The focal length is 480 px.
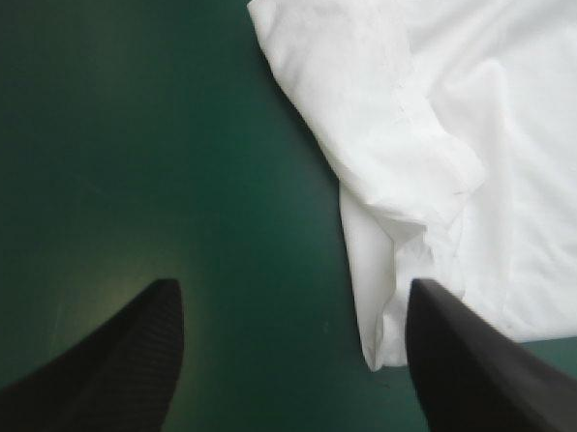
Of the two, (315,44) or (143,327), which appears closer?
(143,327)

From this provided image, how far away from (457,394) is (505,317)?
246mm

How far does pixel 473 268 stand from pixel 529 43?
0.525ft

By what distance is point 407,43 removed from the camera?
1.070 feet

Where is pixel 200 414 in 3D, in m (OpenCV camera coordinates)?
(-0.057, 0.129, 0.323)

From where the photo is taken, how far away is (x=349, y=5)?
0.317 meters

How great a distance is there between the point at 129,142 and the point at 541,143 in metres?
0.286

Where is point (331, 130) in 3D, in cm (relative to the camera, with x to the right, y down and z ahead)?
(2.8, -5.5, 30.5)

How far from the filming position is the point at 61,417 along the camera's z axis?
0.215 ft

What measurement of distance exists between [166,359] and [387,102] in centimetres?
25.4

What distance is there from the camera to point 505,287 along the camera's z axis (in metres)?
0.312

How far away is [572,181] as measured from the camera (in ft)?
1.034

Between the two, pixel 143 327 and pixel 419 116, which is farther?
pixel 419 116

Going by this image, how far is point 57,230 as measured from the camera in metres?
0.346

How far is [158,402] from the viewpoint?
0.105 metres

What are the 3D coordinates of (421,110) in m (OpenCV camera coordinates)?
(0.091, -0.073, 0.325)

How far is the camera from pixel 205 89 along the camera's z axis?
346 millimetres

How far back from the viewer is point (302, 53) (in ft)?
1.029

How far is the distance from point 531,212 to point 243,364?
215 mm

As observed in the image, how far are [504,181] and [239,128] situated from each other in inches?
7.29
